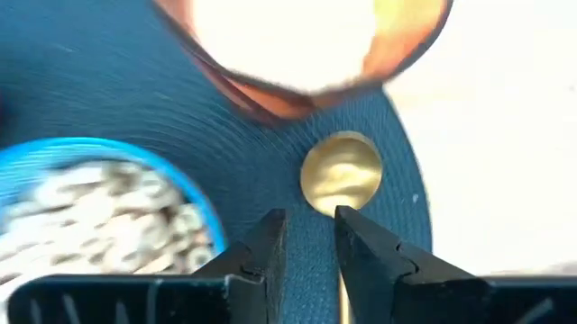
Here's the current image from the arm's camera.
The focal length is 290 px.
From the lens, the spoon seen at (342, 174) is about 18 cm away.
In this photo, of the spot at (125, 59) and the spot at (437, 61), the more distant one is the spot at (437, 61).
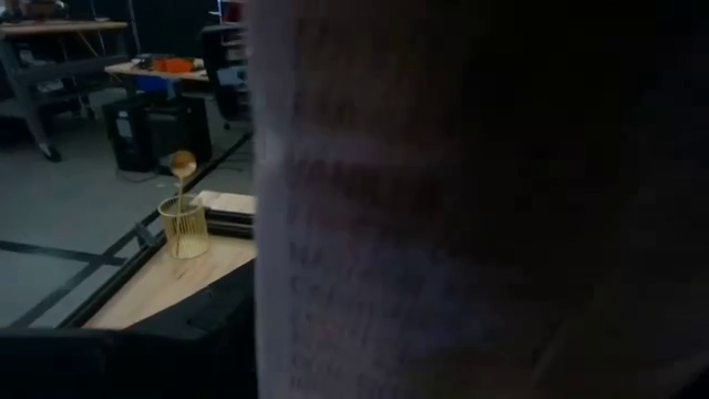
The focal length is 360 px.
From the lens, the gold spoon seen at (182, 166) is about 70 cm away.
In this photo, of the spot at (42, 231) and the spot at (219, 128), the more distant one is the spot at (219, 128).
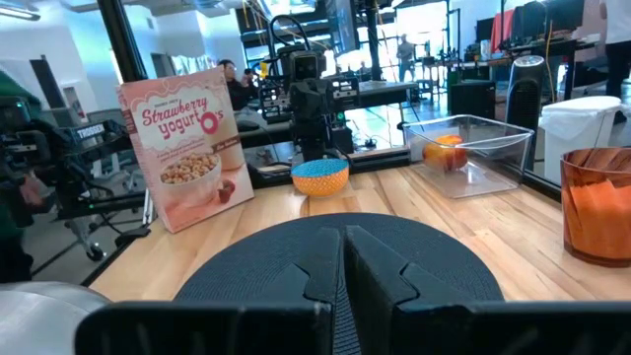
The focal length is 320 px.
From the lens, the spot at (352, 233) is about 10 cm away.
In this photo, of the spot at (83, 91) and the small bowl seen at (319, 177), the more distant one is the spot at (83, 91).
